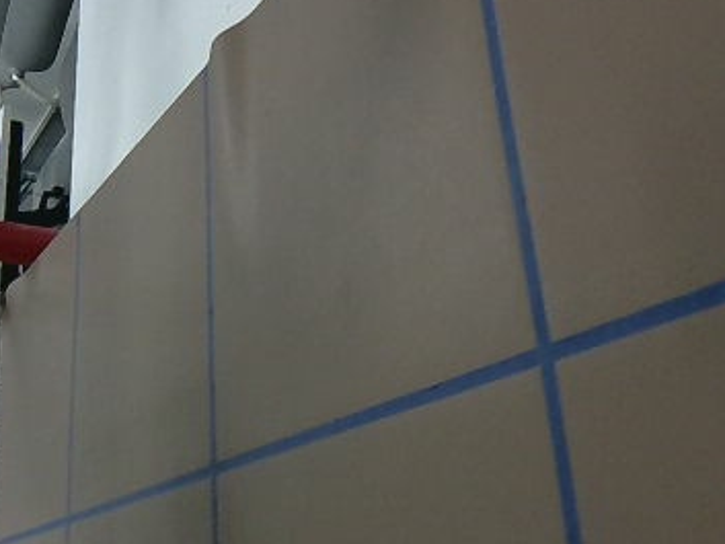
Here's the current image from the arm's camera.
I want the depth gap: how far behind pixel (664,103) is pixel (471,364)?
Close to 9.2 cm.
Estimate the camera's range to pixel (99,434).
Around 105.3 cm.
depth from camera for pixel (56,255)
Depth: 131.0 cm.
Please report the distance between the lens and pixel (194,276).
Looks like 88.7 cm.
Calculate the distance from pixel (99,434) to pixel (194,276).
Somewhere around 27.8 cm.
